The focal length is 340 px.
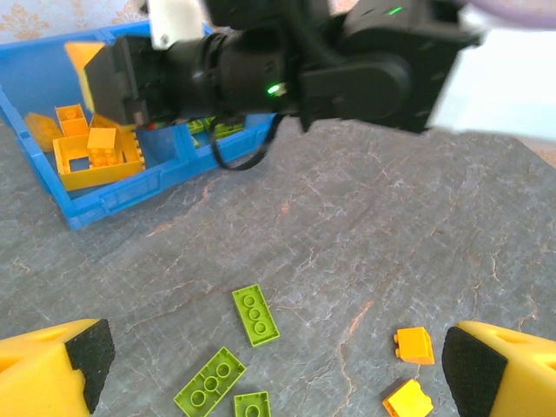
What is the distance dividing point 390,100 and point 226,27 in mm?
101

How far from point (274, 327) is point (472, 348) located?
0.305 m

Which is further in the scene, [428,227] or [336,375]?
[428,227]

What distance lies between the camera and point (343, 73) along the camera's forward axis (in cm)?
17.8

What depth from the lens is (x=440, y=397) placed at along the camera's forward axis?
0.365m

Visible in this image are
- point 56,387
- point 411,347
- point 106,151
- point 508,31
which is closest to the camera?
point 56,387

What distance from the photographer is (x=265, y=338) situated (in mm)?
363

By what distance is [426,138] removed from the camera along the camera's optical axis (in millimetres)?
647

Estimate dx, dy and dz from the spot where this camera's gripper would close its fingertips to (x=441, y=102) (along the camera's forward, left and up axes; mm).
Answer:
(91, -90, 93)

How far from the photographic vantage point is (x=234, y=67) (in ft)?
0.711

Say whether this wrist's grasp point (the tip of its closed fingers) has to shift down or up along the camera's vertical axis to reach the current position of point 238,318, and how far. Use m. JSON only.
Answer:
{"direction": "down", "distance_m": 0.086}

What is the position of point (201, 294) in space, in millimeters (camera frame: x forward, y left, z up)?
(387, 82, -97)

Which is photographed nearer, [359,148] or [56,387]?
[56,387]

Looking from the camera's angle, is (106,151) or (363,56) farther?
(106,151)

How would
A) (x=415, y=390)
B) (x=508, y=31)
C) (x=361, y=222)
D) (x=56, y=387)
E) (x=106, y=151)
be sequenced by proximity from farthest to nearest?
1. (x=361, y=222)
2. (x=106, y=151)
3. (x=415, y=390)
4. (x=508, y=31)
5. (x=56, y=387)

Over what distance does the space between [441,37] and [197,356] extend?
0.337 m

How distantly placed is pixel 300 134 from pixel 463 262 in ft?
1.056

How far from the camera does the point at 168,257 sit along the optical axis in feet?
1.339

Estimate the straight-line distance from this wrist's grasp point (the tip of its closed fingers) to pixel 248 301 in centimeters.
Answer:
30.1

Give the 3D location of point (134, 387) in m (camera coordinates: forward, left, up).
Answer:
(0.322, 0.133, -0.169)

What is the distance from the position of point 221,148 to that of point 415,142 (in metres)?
0.379

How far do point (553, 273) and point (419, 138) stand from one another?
0.993 ft

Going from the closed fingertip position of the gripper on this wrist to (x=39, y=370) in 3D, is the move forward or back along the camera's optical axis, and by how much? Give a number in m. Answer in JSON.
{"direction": "back", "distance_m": 0.027}

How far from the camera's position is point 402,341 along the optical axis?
38.0 cm

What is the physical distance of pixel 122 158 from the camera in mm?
460

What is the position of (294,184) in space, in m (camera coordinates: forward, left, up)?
(0.516, -0.032, 0.037)

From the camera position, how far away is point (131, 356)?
337 mm
